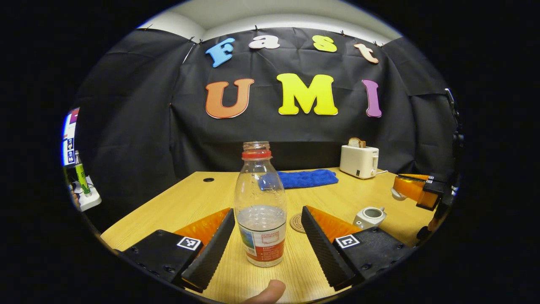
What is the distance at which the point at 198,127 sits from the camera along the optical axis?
667mm

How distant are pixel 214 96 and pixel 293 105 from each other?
1.488 ft

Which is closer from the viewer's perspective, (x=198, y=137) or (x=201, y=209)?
(x=201, y=209)

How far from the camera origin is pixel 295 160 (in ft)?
2.33

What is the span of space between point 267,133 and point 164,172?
2.106 feet

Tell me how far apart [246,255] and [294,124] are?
25.92 inches

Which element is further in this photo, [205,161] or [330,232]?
[205,161]

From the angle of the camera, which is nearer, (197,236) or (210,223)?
(197,236)

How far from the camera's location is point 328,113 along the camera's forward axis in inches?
27.11

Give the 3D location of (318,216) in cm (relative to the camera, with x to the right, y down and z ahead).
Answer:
(5.0, 7.2, 11.8)

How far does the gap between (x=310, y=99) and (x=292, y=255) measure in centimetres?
76.3

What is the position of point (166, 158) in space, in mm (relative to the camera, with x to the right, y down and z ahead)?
(-595, 26, 611)

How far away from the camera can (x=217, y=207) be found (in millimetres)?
324

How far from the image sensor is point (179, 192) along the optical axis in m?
0.39

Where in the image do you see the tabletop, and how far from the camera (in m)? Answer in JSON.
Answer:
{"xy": [202, 198], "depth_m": 0.366}

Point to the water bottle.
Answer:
(260, 207)

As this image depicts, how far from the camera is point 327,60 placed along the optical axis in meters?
0.66

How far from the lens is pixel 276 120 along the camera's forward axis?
26.50 inches

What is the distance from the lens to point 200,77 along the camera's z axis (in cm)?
64.9
